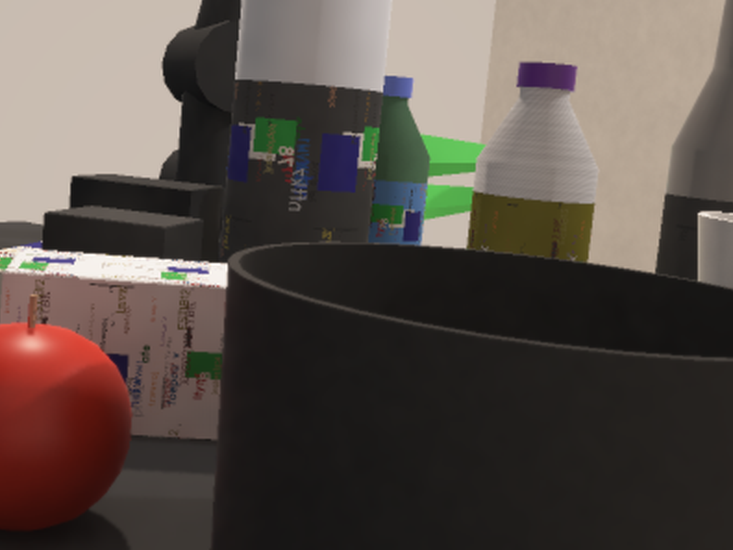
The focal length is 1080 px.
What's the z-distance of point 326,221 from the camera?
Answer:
60.7 centimeters.
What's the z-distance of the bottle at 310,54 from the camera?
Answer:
59.0 centimeters.
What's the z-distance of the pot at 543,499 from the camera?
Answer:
23.4 centimeters.
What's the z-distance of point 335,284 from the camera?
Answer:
37.3 centimeters.
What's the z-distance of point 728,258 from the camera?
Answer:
43.4 centimeters.
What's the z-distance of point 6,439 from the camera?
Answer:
30.4 centimeters.
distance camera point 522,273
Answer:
39.4 centimeters.
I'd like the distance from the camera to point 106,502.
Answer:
36.6 centimeters.
